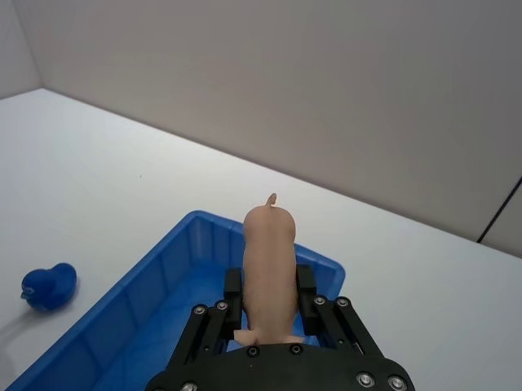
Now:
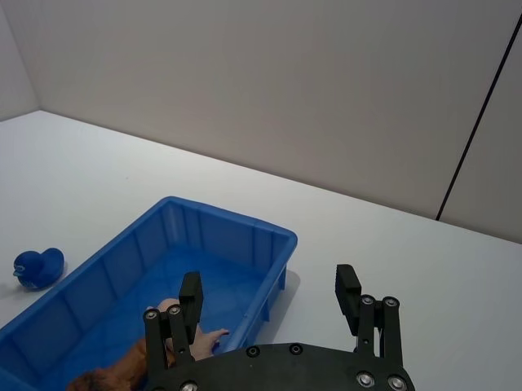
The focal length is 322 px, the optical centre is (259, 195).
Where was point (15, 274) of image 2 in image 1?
[23, 296]
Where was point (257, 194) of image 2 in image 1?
[283, 201]
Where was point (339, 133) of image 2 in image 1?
[380, 141]
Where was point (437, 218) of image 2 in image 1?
[478, 241]
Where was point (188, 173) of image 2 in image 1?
[207, 172]
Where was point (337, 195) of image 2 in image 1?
[370, 206]
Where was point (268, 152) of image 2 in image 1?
[296, 154]
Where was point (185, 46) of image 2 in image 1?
[210, 30]
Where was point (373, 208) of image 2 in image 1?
[409, 223]
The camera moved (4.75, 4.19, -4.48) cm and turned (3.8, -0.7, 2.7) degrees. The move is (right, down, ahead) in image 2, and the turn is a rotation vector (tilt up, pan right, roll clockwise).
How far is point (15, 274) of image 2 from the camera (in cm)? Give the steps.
In image 1: (23, 296)
Lens distortion: small
With the camera's turn undone = (23, 296) rotated by (-3.8, 0.7, -2.7) degrees = (29, 330)
Shift in y = 330 - 274 = 56 px
Pixels from centre = 330 - 195 = 135 px
Depth = (focal length · move down - pixels from centre · move ahead) / shift = (322 · 4.19 - 135 · (-4.48)) / 56 = (1349.18 - (-604.8)) / 56 = 1953.98 / 56 = 34.9 cm
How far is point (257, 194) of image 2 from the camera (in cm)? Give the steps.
In image 1: (283, 201)
Lens distortion: small
With the camera's turn undone = (283, 201) rotated by (-3.8, 0.7, -2.7) degrees = (288, 221)
Shift in x = 288 - 257 = 31 px
Pixels from centre = 288 - 259 = 29 px
Depth = (focal length · move right - pixels from centre · move ahead) / shift = (322 · 4.75 - 29 · (-4.48)) / 31 = (1529.5 - (-129.92)) / 31 = 1659.42 / 31 = 53.5 cm
